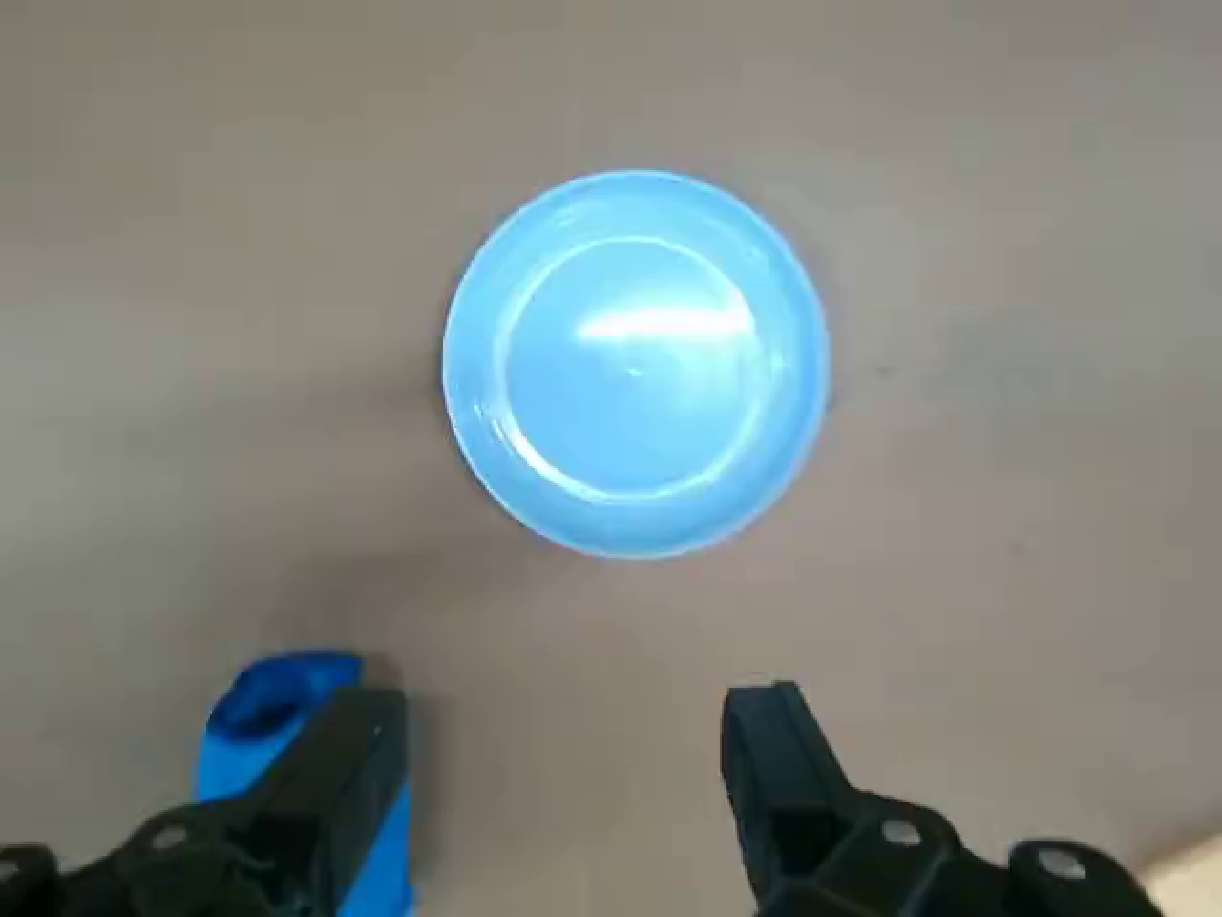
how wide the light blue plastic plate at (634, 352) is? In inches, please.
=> 8
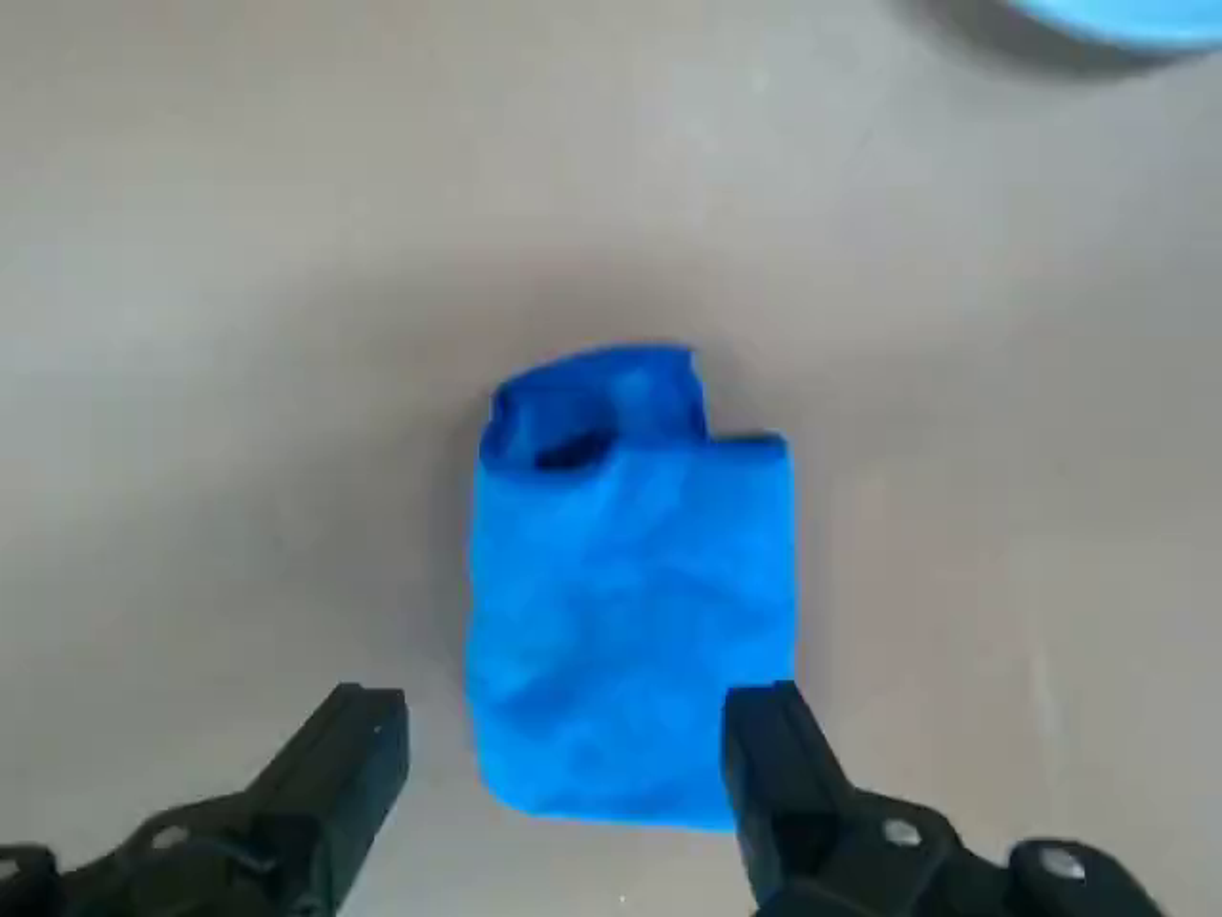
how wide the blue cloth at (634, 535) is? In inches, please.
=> 4
